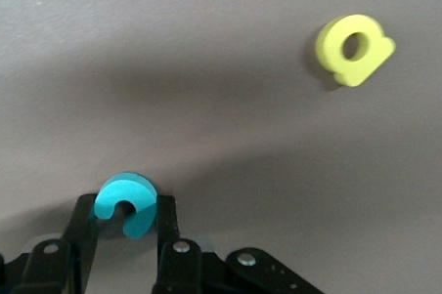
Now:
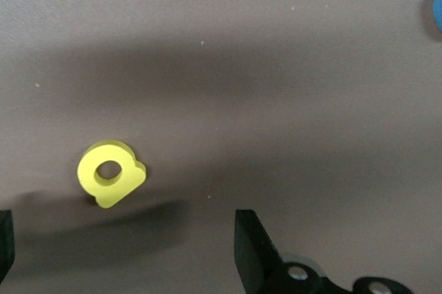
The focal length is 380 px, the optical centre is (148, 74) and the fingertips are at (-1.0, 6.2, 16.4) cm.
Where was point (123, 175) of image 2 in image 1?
[371, 48]
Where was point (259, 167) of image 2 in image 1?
out of view
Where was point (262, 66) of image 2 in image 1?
out of view
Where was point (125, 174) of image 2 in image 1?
[374, 46]
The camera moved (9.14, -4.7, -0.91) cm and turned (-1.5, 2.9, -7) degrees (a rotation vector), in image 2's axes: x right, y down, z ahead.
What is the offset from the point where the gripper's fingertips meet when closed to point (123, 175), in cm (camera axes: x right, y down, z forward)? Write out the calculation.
Same point in image 1: (371, 48)
Lens distortion: small
Corrected for the turn = (371, 48) rotated by (1.5, -2.9, 7) degrees = (348, 64)
Shift in x = 348 - 123 = 225 px
Pixels from centre = 348 - 148 = 200 px
Depth = (focal length * move right - pixels from centre * move ahead) / shift = (380 * 9.14 - 200 * (-0.91)) / 225 = (3473.2 - (-182)) / 225 = 3655.2 / 225 = 16.2 cm
Right of the camera = (x - centre x) * depth / focal length = (123 - 148) * 16.2 / 380 = -1.1 cm
Down from the camera = (y - centre y) * depth / focal length = (175 - 74) * 16.2 / 380 = 4.3 cm
From the fingertips = (right, down, depth) - fingertips = (-1.1, 4.3, 16.2) - (-1.0, 6.2, 16.4) = (-0.1, -1.9, -0.2) cm
Would the fingertips close on that exact spot? no
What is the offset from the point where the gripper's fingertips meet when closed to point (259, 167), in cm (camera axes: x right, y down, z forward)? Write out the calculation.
Same point in image 1: out of view, so can't triangulate
Depth: about 17.2 cm
Right of the camera = (x - centre x) * depth / focal length = (259 - 148) * 17.2 / 380 = 5.0 cm
Down from the camera = (y - centre y) * depth / focal length = (167 - 74) * 17.2 / 380 = 4.2 cm
From the fingertips = (right, down, depth) - fingertips = (5.0, 4.2, 17.2) - (-1.0, 6.2, 16.4) = (6.0, -2.0, 0.8) cm
Would the fingertips close on that exact spot? no
